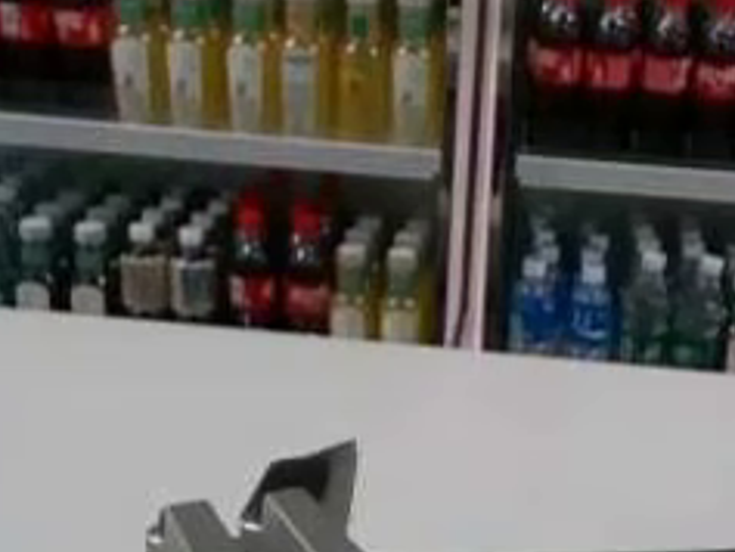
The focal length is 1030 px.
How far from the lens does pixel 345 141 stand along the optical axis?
142.3 cm

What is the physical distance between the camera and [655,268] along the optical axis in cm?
138.4

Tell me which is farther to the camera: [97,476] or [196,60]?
[196,60]

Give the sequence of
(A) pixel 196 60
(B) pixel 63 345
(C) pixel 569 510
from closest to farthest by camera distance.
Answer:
(C) pixel 569 510, (B) pixel 63 345, (A) pixel 196 60

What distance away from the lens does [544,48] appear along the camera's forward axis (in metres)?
1.343

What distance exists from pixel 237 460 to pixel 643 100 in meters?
1.035

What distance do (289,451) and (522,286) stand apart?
99.2 cm

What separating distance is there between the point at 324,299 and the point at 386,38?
37.0 centimetres

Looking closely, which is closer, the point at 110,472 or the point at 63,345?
the point at 110,472

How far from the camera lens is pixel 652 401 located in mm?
514

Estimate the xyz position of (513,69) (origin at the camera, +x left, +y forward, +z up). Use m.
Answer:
(-0.183, 1.270, 0.255)

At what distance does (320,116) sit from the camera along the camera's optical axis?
1.433m

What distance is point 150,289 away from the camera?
5.019 ft

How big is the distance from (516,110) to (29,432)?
3.043ft

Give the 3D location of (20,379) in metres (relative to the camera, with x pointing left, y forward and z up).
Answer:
(0.162, 0.535, -0.051)

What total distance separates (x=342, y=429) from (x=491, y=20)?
0.852 metres

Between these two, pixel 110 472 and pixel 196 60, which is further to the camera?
pixel 196 60

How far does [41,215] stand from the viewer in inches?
62.75

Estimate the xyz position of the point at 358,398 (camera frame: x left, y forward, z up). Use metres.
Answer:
(0.002, 0.518, -0.061)

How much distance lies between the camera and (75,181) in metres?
1.724

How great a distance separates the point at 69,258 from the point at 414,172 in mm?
518

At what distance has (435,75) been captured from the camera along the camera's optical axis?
139.4cm

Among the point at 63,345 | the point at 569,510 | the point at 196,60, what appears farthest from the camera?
the point at 196,60
